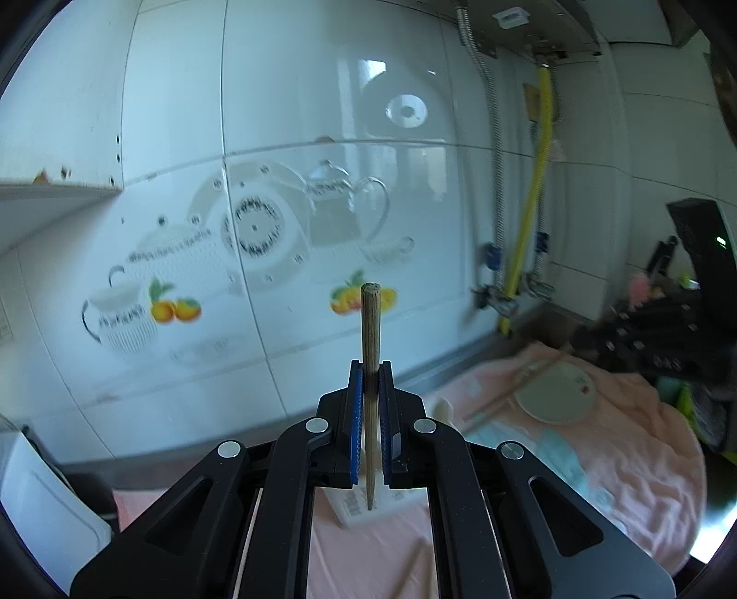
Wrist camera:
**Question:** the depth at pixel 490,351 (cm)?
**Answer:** approximately 52.4 cm

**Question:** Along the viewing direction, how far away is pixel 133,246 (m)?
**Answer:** approximately 0.225 m

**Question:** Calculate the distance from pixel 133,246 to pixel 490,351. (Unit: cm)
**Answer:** approximately 60.1 cm

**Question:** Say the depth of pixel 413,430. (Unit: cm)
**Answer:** approximately 7.4 cm

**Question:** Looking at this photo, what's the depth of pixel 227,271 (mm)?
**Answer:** approximately 289 mm

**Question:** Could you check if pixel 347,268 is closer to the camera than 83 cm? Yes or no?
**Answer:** yes

